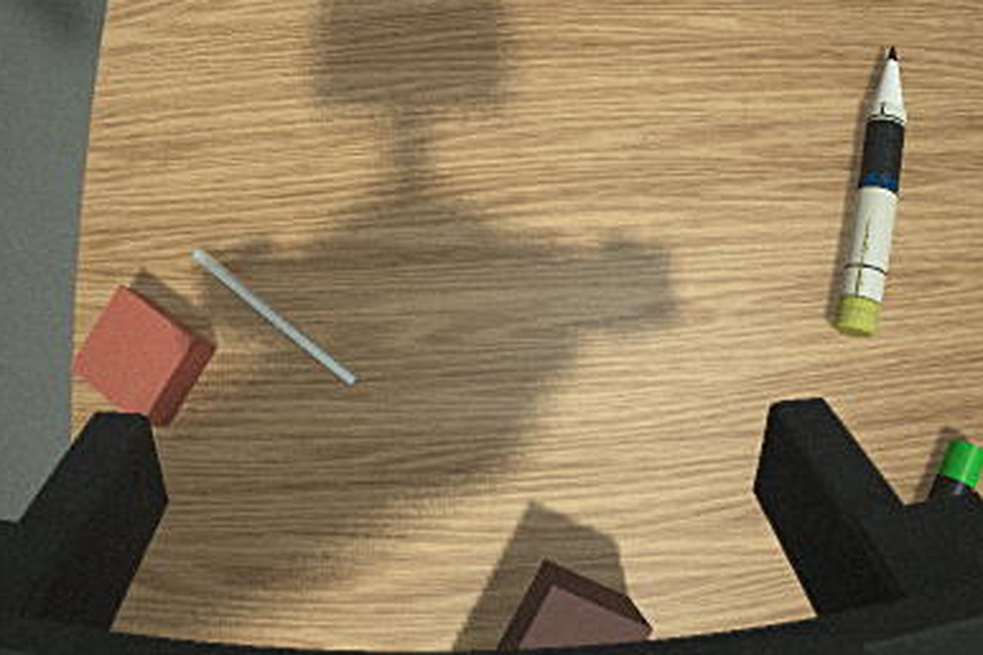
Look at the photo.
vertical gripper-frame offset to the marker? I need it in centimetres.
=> up 0.6
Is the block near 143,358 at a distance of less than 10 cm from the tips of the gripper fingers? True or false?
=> false
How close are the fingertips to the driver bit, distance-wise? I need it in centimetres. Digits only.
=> 13.3
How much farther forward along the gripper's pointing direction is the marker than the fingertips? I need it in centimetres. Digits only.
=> 11.5
